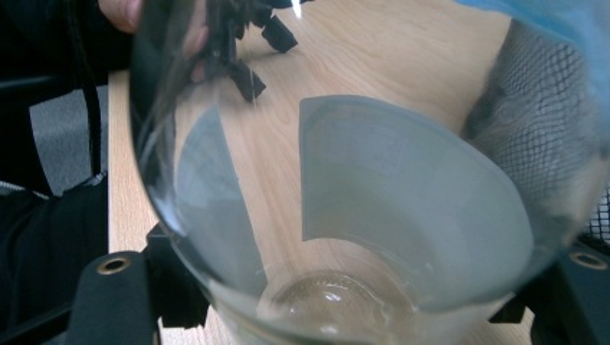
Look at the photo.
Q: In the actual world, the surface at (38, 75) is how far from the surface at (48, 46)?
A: approx. 3.3 centimeters
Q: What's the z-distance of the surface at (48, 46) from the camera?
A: approx. 29.0 centimeters
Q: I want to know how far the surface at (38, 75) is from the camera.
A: approx. 30.3 centimeters
